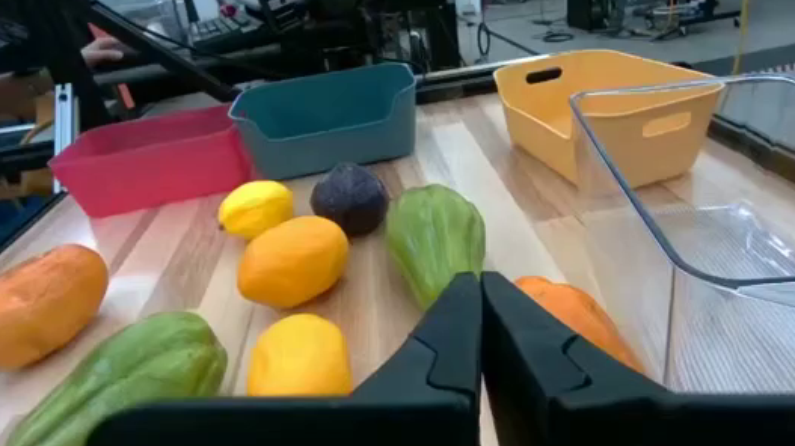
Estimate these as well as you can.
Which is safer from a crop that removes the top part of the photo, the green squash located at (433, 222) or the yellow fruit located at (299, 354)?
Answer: the yellow fruit
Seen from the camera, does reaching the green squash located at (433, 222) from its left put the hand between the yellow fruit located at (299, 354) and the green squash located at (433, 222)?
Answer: yes
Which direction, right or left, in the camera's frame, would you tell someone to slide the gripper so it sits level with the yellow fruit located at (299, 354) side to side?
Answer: left
